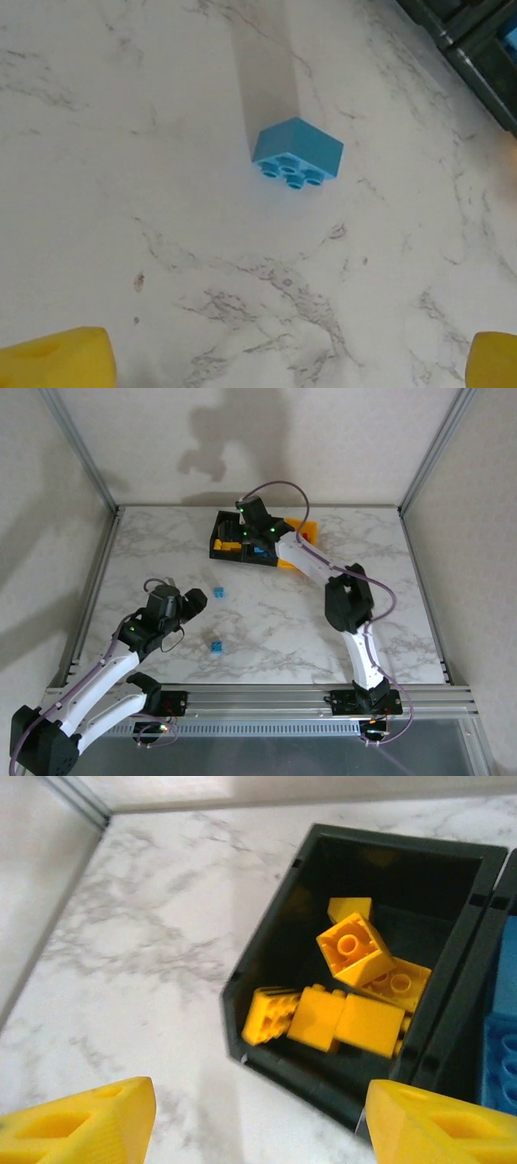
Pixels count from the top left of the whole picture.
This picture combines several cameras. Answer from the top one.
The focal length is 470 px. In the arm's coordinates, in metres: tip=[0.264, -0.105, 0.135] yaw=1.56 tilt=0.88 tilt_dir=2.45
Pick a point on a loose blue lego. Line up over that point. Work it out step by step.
Loose blue lego: pixel (299, 151)
Spot straight below the gripper: (107, 306)
Gap right in the image ≈ 0.073 m
Gap up in the image ≈ 0.071 m
Image right, in the arm's axes = (cos(yaw), sin(yaw)) = (cos(1.56), sin(1.56)) = (0.011, 1.000)
Image up, in the arm's axes = (-sin(yaw), cos(yaw)) = (-1.000, 0.011)
Move = gap right · image right + gap up · image up = 0.073 · (0.011, 1.000) + 0.071 · (-1.000, 0.011) = (-0.070, 0.074) m
New position = tip + move = (0.264, -0.105) + (-0.070, 0.074) = (0.194, -0.031) m
Distance to move = √((-0.070)² + 0.074²) = 0.102 m
Lined up to begin with (within 0.02 m)? 0.102 ≥ 0.02, so no
